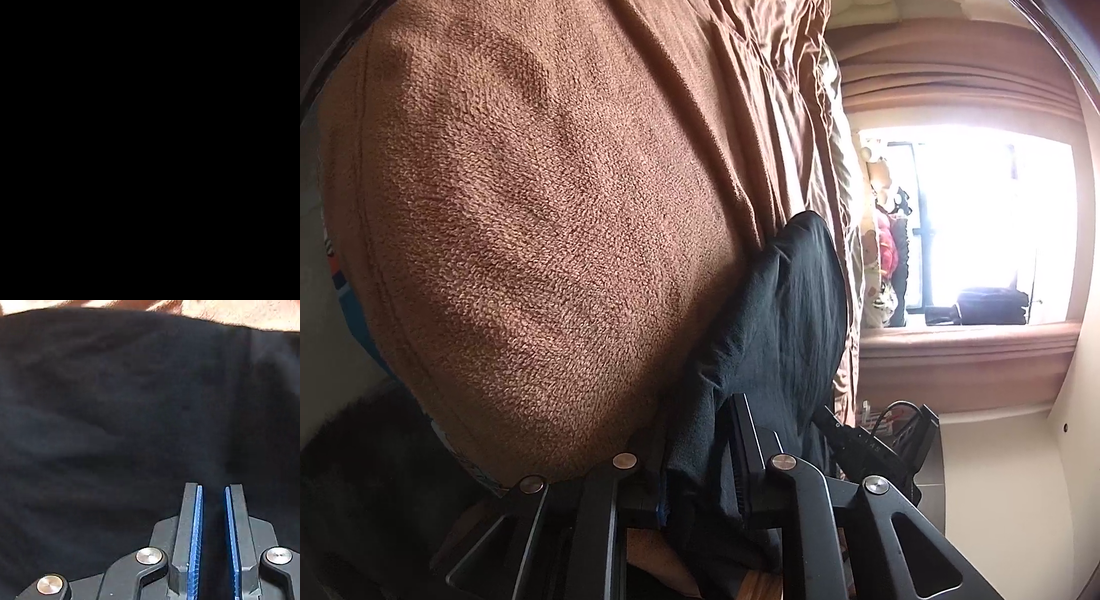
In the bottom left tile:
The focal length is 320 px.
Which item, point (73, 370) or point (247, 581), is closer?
point (247, 581)

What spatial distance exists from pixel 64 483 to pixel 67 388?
55 millimetres

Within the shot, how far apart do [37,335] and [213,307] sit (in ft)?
0.376

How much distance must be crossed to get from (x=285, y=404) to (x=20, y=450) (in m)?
0.152

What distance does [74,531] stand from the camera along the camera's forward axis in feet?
0.548

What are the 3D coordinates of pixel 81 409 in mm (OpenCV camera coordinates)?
(-39, -22, 181)

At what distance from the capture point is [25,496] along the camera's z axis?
184 mm

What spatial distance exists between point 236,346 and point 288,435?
0.055 meters

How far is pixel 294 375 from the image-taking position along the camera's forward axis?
0.468 ft

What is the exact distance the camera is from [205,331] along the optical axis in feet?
0.557

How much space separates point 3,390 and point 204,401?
0.450ft

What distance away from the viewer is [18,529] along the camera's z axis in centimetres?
18.3

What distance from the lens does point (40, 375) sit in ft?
0.651

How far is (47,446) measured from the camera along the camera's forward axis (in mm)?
184

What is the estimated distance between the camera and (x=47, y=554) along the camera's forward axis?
0.170 meters

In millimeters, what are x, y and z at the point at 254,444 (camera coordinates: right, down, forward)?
(49, -2, 150)

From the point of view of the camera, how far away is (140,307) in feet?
0.665

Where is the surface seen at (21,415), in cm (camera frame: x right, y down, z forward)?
(-8.2, -2.0, 19.7)

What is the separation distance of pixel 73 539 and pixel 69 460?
4.2 cm

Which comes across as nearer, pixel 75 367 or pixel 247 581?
pixel 247 581
